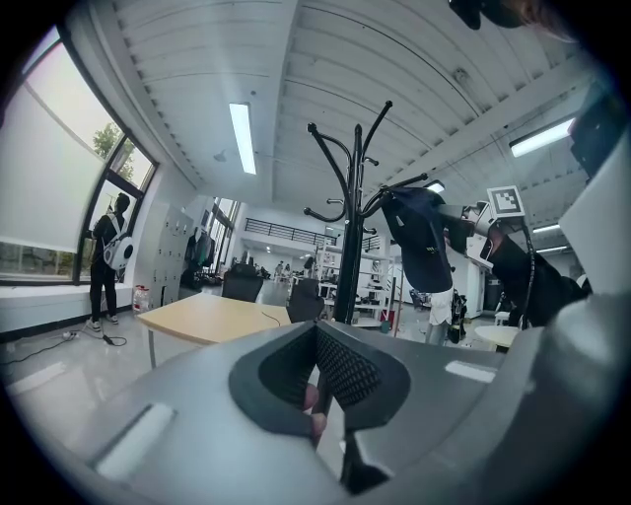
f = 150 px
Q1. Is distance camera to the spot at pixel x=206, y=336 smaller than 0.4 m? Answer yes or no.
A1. no

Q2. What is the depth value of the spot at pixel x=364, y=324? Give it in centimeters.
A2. 303.2 cm

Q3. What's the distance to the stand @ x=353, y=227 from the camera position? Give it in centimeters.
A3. 35.7 cm

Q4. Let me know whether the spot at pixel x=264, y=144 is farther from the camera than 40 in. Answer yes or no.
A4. yes

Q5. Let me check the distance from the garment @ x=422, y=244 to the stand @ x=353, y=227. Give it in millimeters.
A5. 189 mm

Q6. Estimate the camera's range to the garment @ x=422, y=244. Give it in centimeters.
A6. 33.6 cm

